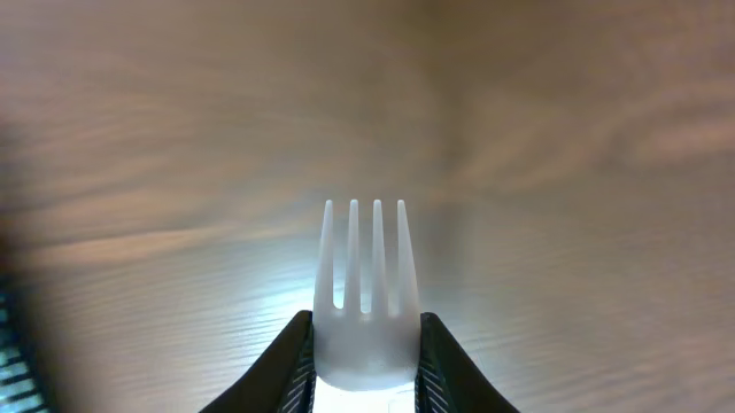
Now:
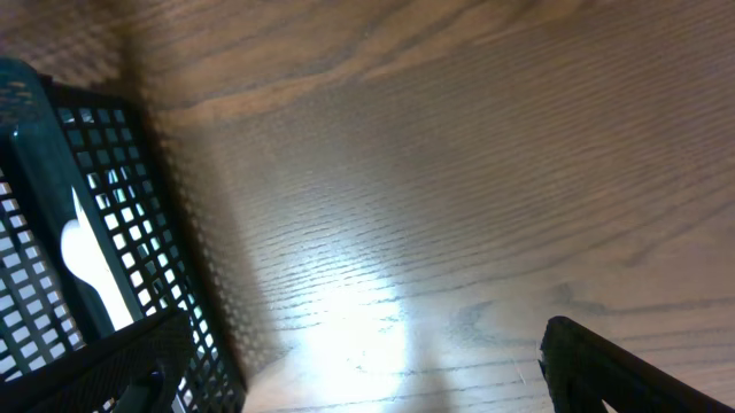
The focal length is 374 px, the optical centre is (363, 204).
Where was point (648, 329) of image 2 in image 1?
out of view
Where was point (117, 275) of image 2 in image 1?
out of view
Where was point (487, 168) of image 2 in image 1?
hidden
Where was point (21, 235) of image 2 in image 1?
out of view
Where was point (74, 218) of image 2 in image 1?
out of view
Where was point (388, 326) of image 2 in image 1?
out of view
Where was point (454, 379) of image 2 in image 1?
out of view
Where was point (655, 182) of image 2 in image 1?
[567, 379]
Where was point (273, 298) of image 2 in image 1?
out of view
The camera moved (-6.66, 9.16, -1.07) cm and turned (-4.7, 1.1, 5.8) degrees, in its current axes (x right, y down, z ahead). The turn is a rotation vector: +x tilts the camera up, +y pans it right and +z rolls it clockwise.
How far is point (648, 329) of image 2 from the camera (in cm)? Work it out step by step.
Same point in image 1: out of view, so can't triangulate
Depth by eye ≈ 27.8 cm
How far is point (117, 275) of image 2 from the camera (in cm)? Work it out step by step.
Same point in image 1: out of view, so can't triangulate
Depth by eye ≈ 19.9 cm
